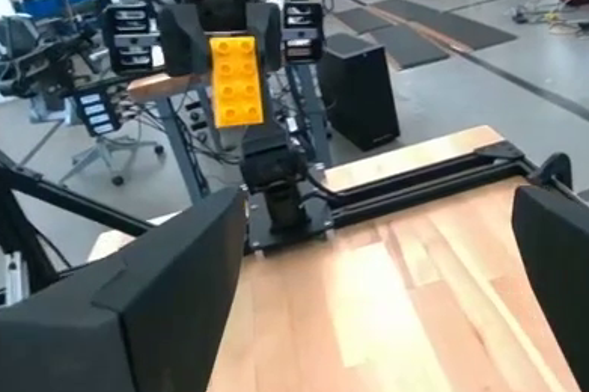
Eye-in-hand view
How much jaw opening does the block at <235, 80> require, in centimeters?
~3.6 cm
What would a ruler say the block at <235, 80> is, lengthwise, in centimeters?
~6.7 cm
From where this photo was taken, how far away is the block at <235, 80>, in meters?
~0.367 m
